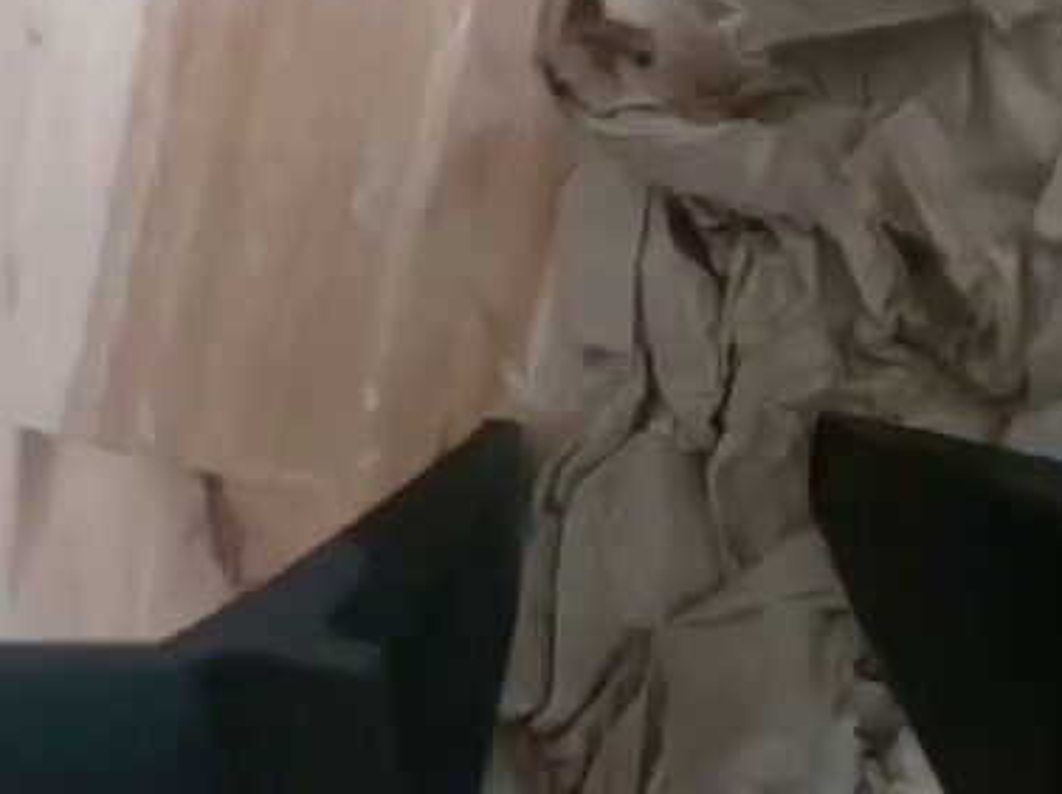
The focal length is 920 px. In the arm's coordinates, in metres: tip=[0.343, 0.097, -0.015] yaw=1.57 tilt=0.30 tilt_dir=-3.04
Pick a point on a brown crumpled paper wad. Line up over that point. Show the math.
Brown crumpled paper wad: at (866, 147)
Spot straight below the gripper: (674, 451)
Offset right in the image ≈ 0.019 m
Offset up in the image ≈ 0.035 m
Image right, in the arm's axes = (cos(yaw), sin(yaw)) = (cos(1.57), sin(1.57)) = (0.001, 1.000)
Image up, in the arm's axes = (-sin(yaw), cos(yaw)) = (-1.000, 0.001)
Move = offset right × image right + offset up × image up = 0.019 × (0.001, 1.000) + 0.035 × (-1.000, 0.001) = (-0.035, 0.019) m
Goal = tip + move = (0.343, 0.097) + (-0.035, 0.019) = (0.308, 0.116) m
Length of the move = √((-0.035)² + 0.019²) = 0.040 m
Already lined up (within 0.02 m)? 0.040 ≥ 0.02, so no
